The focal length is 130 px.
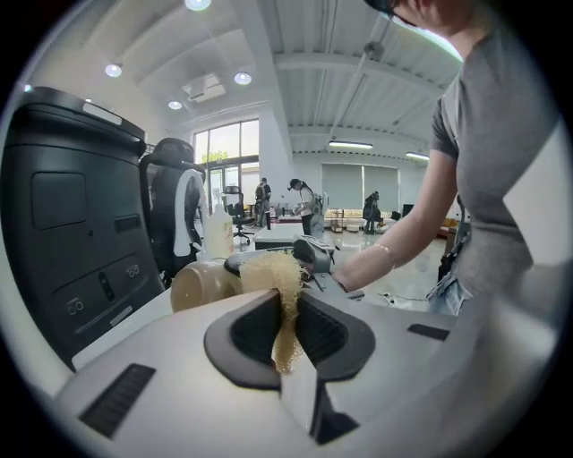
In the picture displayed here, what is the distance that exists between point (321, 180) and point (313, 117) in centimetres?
233.5

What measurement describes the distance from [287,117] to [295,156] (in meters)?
2.01

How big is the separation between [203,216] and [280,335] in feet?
1.34

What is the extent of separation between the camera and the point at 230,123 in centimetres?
442.8

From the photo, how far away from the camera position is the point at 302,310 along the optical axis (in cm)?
8.6

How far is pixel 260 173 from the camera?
14.895ft

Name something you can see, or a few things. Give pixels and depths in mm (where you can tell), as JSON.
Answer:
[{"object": "yellowish mesh scourer", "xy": [272, 274]}, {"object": "bowl", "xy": [201, 284], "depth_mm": 121}]

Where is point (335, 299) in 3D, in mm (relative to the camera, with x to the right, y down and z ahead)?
(33, 49, 78)

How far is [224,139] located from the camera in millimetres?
4619

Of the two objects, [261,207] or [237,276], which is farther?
[261,207]

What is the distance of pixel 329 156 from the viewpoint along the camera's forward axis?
4419mm

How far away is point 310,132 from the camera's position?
2.91m

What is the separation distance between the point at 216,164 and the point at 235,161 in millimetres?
863

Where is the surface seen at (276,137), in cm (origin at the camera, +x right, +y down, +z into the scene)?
(-29.3, -308.4, 428.2)

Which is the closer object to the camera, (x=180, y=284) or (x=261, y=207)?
(x=180, y=284)

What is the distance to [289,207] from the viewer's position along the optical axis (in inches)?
182.97

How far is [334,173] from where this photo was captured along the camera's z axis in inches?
178.40

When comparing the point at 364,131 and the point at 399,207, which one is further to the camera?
the point at 399,207
